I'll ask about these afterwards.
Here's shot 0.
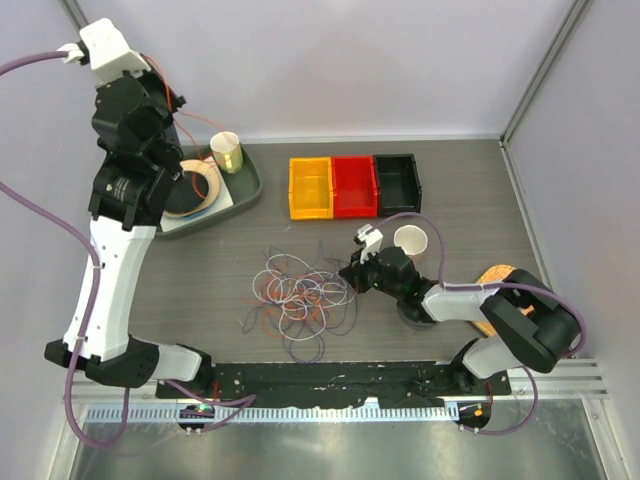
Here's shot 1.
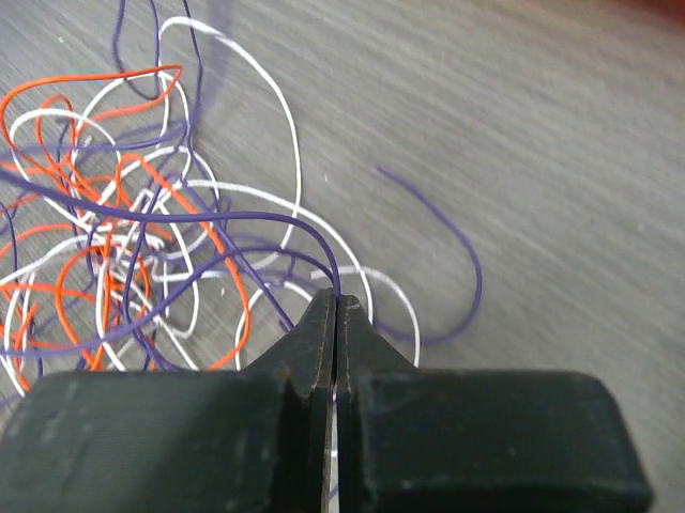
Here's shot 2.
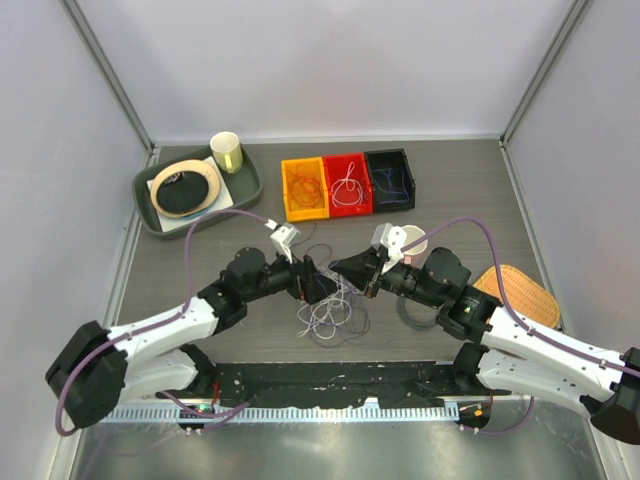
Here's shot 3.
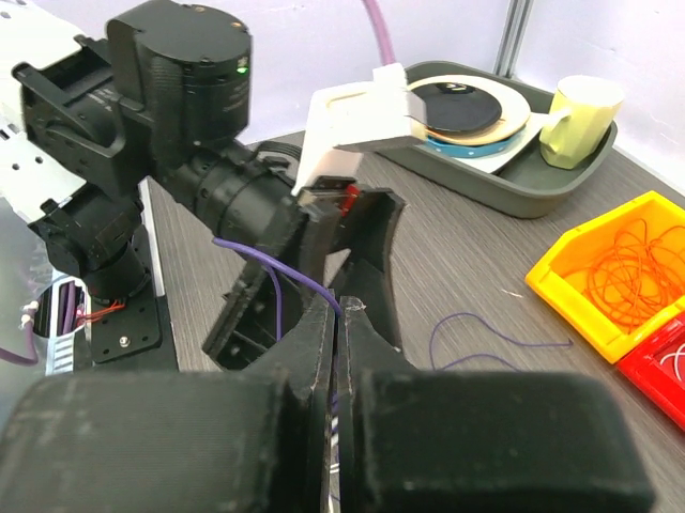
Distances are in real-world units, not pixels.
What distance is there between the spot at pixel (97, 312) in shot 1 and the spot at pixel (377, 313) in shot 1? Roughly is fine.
Around 6 inches.
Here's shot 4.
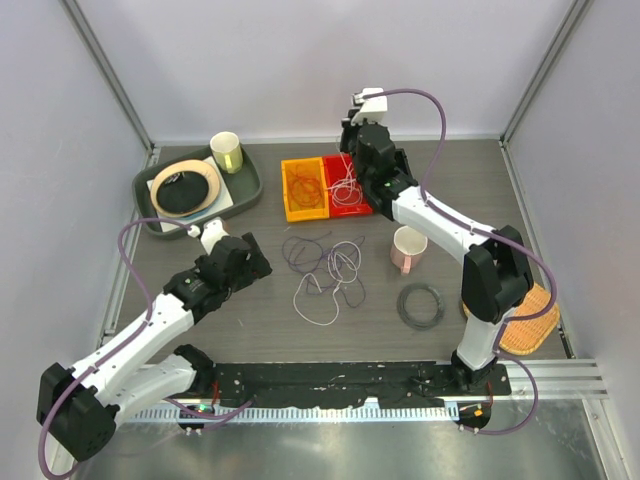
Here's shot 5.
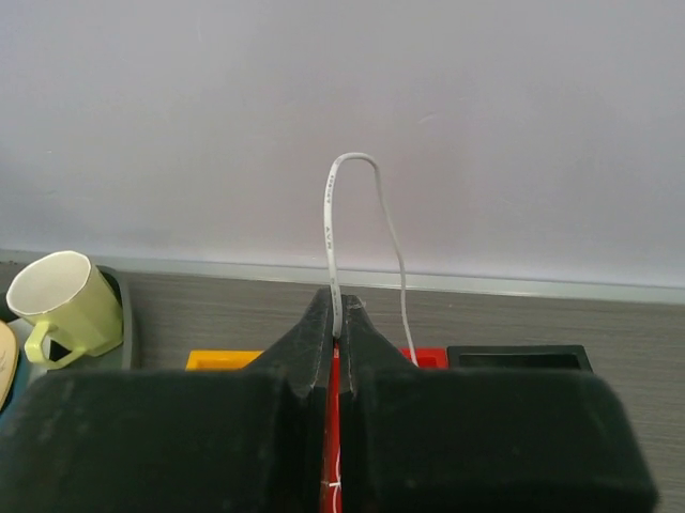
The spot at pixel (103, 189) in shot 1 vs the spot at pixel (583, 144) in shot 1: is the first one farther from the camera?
Yes.
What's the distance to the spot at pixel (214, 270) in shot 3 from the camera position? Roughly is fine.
Around 20 inches.
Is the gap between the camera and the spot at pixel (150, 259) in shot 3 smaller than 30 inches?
Yes.
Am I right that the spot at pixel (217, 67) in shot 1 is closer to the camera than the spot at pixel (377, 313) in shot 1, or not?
No.
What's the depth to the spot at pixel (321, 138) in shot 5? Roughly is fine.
Around 16 inches.
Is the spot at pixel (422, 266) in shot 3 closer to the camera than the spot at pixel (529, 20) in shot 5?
No.
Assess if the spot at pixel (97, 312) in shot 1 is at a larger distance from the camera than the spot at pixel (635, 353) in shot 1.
Yes.
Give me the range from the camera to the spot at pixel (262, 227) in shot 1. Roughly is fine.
Around 9 inches.
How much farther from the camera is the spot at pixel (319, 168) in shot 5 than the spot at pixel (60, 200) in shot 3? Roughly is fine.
3 inches.
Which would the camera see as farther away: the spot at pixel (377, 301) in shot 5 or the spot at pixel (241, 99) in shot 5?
The spot at pixel (377, 301) in shot 5.
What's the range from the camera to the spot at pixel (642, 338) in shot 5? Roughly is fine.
Around 18 inches.
